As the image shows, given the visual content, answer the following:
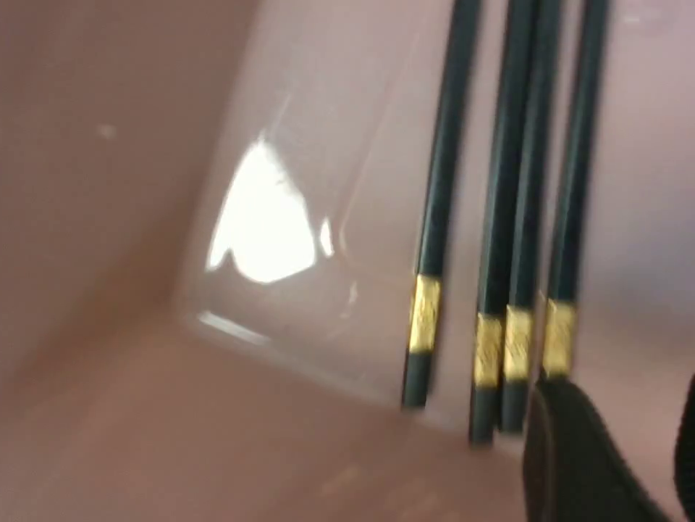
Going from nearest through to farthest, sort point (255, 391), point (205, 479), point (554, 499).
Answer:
point (554, 499) < point (205, 479) < point (255, 391)

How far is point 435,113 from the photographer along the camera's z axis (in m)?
0.167

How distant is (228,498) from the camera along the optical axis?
0.143m

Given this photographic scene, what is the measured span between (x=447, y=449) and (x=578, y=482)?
9.6cm

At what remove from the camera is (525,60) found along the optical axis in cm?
16.2

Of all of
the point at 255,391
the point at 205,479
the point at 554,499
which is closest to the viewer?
the point at 554,499

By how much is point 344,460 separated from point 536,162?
0.090 metres

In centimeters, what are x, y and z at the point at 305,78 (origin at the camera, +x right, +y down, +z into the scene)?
(-1.1, -4.6, 16.6)

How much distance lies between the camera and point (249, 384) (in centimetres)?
17.6

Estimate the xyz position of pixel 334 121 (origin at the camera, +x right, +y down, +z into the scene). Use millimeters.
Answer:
(-3, -36, 169)

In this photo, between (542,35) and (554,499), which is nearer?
(554,499)

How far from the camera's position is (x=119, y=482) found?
13.8 centimetres

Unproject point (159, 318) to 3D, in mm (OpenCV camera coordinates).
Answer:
(-50, 15, 176)

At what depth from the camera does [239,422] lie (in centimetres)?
16.4

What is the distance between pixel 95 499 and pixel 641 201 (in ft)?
0.478

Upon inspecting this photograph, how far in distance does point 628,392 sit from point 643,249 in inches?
1.60

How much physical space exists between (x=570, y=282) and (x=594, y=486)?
0.312 feet

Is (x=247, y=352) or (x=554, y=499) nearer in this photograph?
(x=554, y=499)

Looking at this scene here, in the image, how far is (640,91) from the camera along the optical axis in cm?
16.1

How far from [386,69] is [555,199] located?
55 millimetres

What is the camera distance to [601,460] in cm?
9.0

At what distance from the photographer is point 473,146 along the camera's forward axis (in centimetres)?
16.8

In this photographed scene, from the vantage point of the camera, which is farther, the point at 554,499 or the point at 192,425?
the point at 192,425
